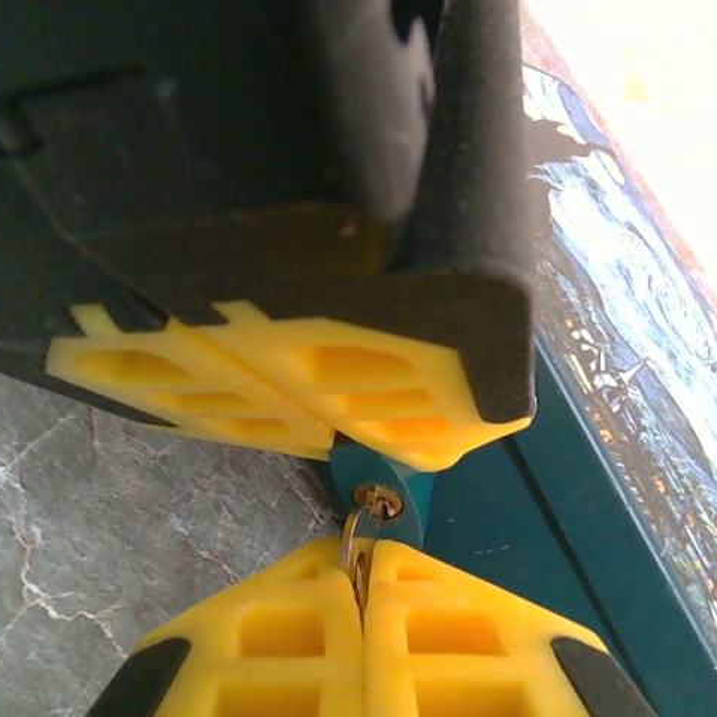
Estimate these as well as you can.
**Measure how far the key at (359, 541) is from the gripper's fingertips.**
About 0.8 centimetres

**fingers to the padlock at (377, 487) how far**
About 1.5 centimetres

